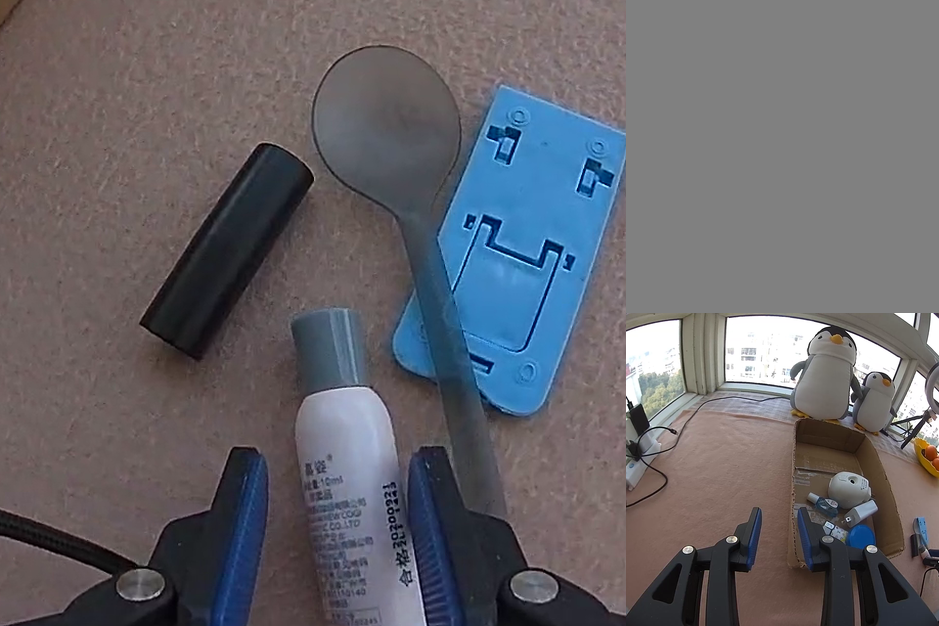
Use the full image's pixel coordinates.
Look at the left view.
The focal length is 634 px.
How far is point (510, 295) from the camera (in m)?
0.138
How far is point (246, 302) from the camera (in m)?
0.148
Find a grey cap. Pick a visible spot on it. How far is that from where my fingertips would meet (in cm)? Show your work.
Where the fingertips would meet: pixel (340, 476), depth ≈ 12.9 cm
Grey cap: pixel (330, 351), depth ≈ 12.3 cm
Forward = object depth - fingertip depth = 12.3 - 12.9 = -0.6 cm
Right of the fingertips ≈ -0.2 cm
Down from the fingertips ≈ -2.7 cm
Distance = √(forward² + right² + down²) = √((-0.6)² + (-0.2)² + (-2.7)²) = 2.8 cm
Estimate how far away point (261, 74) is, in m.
0.166
